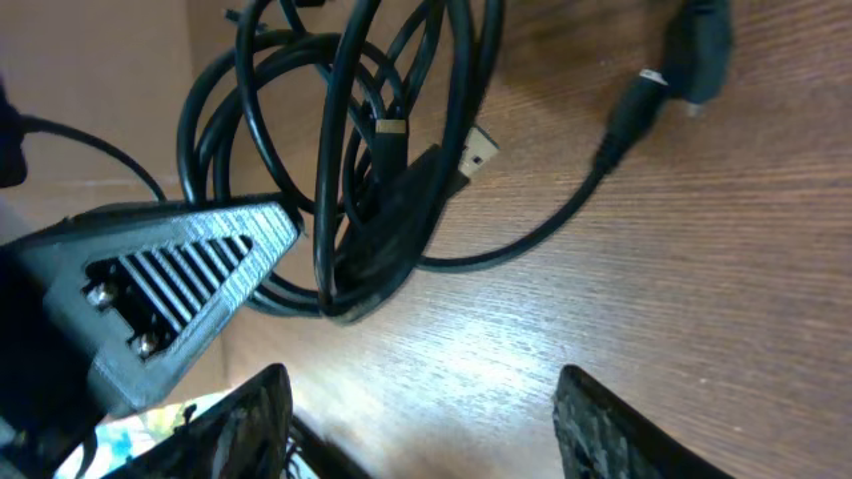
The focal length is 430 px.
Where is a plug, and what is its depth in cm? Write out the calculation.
Pixel: (699, 32)
Endpoints: (665, 47), (729, 56)
Size in pixels = √((729 - 665)² + (56 - 47)²) = 65 px
Actual size ≈ 2.1 cm
Depth = focal length × actual size / size in pixels = 430 × 2.1 / 65 = 13.9 cm
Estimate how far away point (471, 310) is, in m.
0.258
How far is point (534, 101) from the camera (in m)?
0.208
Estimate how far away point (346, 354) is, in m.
0.398
